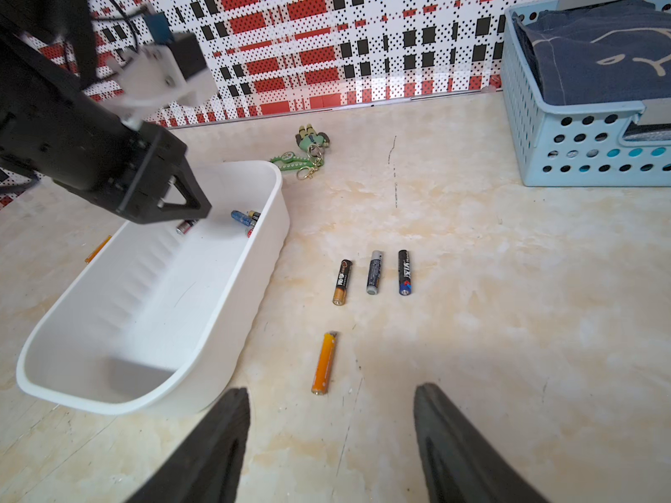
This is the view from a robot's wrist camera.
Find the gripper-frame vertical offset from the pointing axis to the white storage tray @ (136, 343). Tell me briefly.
Shift 0.114 m down.
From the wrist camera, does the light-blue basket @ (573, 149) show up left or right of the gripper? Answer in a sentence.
With the gripper as reference, the light-blue basket sits to the right.
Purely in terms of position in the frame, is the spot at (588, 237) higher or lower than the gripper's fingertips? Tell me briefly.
The spot at (588, 237) is higher in the frame.
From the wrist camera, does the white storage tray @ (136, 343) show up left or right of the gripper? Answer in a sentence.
With the gripper as reference, the white storage tray sits to the left.
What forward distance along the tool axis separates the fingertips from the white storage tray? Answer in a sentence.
Depth-wise, along the approach, the white storage tray lies in front of the fingers by 0.144 m.
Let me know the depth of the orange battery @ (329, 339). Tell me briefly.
The orange battery @ (329, 339) is at a depth of 0.231 m.
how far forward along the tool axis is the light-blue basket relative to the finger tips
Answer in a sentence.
Only counting the approach direction, the light-blue basket is forward of the fingertip plane by 0.203 m.
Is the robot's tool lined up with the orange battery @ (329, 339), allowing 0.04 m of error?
No
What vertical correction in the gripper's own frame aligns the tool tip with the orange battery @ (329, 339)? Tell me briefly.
Move the gripper 0.078 m down.
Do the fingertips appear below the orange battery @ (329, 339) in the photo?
Yes.
